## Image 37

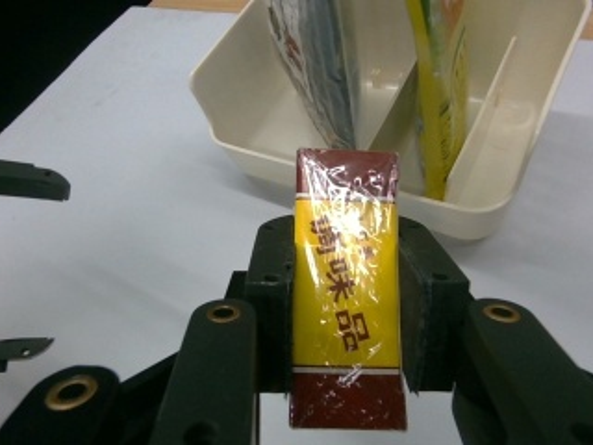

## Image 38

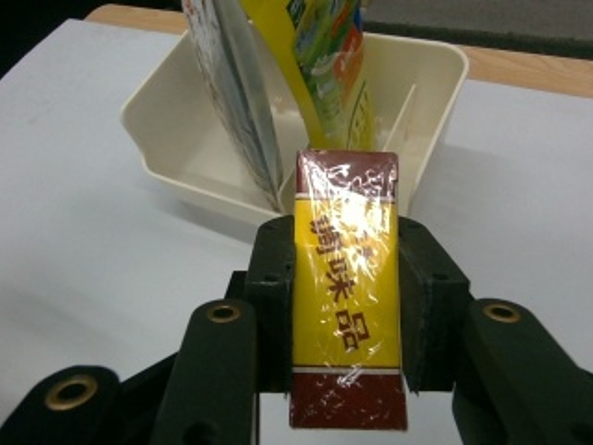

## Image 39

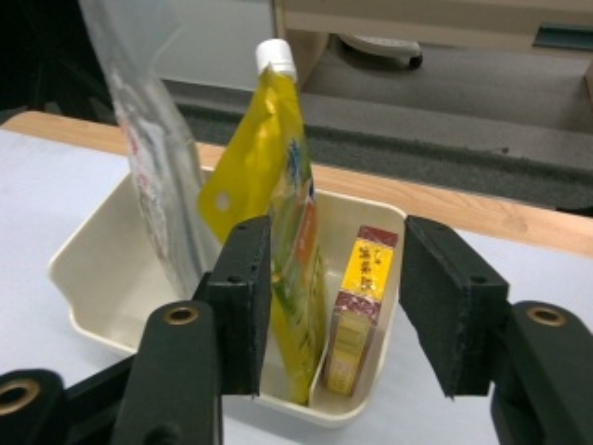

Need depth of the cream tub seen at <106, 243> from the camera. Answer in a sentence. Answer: The cream tub seen at <106, 243> appears at a camera distance of 12.6 inches.
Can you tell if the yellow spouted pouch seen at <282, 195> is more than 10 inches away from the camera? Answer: no
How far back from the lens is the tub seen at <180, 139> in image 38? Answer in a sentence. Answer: From where the picture was taken, the tub seen at <180, 139> in image 38 is about 14.4 inches away.
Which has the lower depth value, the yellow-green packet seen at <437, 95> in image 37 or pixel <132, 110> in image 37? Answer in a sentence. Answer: Measured from the camera, the closer of the yellow-green packet seen at <437, 95> in image 37 and pixel <132, 110> in image 37 is the yellow-green packet seen at <437, 95> in image 37.
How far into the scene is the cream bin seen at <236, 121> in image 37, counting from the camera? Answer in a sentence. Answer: The cream bin seen at <236, 121> in image 37 has a depth from the camera of 13.4 inches.
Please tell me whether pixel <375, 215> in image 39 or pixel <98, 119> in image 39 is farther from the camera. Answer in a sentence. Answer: When pixel <375, 215> in image 39 and pixel <98, 119> in image 39 are compared by camera distance, the farther is pixel <98, 119> in image 39.
